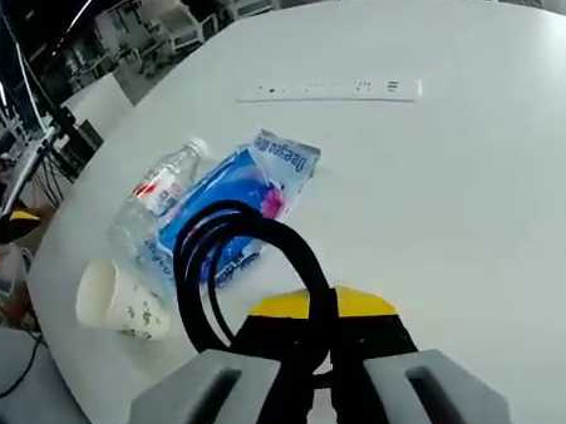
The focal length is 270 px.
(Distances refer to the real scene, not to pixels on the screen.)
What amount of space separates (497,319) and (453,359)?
4.6 centimetres

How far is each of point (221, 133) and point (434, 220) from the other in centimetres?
32.5

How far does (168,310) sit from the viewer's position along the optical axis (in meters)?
0.251

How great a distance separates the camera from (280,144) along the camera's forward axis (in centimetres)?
29.4

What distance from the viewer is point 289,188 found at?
10.60 inches

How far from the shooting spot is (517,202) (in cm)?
17.6

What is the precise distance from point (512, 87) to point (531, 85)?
0.137 ft

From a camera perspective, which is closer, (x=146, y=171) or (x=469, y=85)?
(x=469, y=85)

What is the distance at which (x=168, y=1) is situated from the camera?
343.3cm

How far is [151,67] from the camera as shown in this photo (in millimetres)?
3747

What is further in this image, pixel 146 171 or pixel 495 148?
pixel 146 171

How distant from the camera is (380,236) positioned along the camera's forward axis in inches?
8.65

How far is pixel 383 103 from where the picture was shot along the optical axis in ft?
1.008

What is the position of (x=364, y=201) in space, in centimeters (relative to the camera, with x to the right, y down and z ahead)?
(7.8, -0.9, 24.4)

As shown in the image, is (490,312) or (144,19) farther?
(144,19)

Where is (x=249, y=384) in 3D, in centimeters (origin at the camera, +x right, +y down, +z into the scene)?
(-0.9, 4.2, 5.3)

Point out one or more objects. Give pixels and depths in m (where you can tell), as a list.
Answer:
- cup (122, 301): 0.185 m
- strip (330, 90): 0.359 m
- coiled black cable (230, 266)
- table (503, 128): 0.218 m

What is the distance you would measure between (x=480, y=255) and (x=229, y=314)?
225 millimetres
